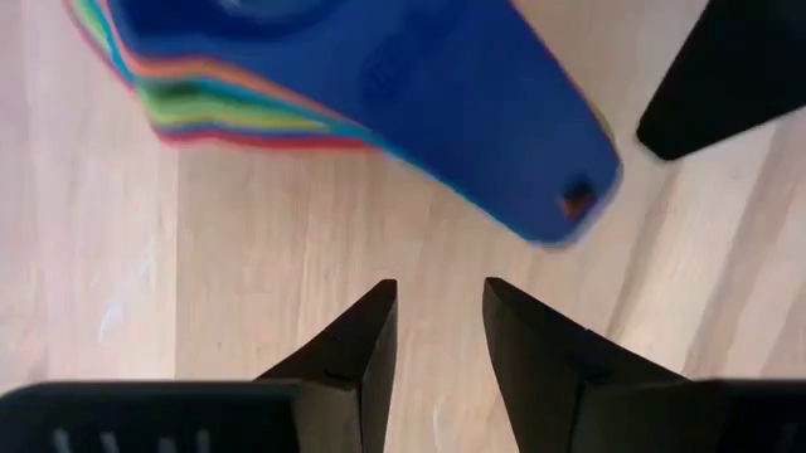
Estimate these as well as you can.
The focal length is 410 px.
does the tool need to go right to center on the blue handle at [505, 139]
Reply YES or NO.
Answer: YES
